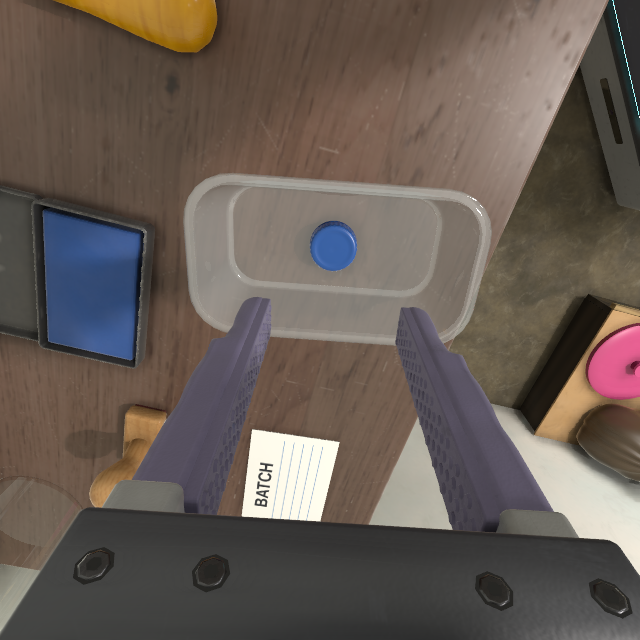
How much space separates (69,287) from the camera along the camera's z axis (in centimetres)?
27.6

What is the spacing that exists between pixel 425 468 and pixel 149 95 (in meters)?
0.910

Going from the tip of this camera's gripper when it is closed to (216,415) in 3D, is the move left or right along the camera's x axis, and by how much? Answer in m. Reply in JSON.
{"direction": "left", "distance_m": 0.031}

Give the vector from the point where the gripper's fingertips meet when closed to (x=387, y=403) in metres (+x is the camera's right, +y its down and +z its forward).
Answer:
(0.050, 0.069, 0.161)

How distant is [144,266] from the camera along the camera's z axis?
267mm

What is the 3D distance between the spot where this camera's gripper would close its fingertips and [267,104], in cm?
15.1

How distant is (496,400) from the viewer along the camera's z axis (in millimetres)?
1267

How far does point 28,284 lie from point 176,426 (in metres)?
0.270

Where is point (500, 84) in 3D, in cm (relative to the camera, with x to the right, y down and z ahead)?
(10.4, -13.6, 23.1)

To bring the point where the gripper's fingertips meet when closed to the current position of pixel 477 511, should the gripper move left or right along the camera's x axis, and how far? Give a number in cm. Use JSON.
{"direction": "right", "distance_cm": 2.5}

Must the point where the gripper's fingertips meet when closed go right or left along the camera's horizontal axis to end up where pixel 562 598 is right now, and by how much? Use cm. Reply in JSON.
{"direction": "right", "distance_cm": 2.5}

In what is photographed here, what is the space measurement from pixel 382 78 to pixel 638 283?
1200 mm

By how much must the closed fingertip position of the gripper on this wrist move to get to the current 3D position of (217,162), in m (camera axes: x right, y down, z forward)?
(-0.071, -0.100, 0.084)

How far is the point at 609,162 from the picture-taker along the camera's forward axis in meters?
0.919

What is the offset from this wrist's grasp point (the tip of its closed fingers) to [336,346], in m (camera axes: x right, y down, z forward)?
(0.007, 0.020, 0.139)

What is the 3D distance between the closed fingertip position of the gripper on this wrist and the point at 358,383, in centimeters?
16.3

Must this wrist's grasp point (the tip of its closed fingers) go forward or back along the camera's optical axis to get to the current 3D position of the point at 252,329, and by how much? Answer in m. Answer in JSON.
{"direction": "back", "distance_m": 0.030}

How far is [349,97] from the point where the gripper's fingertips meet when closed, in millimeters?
148

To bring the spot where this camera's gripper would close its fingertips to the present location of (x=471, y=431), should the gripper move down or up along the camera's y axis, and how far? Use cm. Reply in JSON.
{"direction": "down", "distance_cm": 2.6}

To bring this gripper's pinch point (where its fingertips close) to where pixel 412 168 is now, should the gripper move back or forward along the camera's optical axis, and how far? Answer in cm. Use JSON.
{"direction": "forward", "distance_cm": 8.3}
